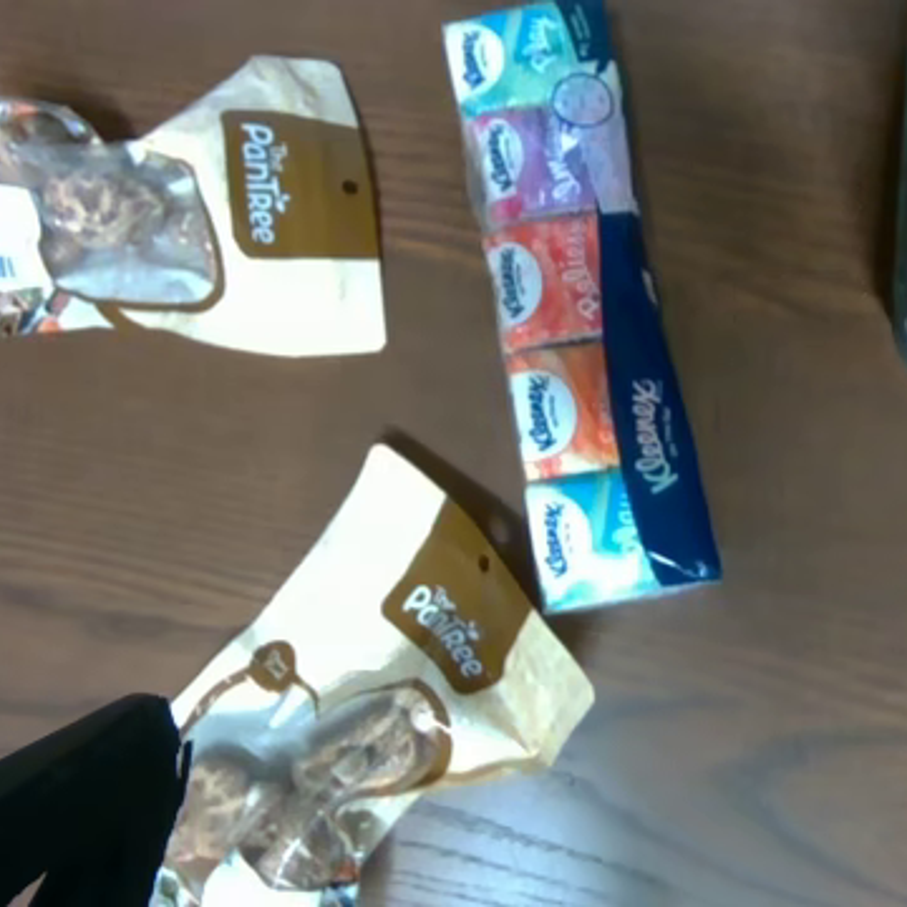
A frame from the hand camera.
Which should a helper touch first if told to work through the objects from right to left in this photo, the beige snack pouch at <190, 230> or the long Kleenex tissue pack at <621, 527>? the long Kleenex tissue pack
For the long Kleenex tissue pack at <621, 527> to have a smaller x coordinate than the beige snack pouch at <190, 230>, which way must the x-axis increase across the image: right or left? left
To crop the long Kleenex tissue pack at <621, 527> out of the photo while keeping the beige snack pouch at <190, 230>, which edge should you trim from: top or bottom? bottom
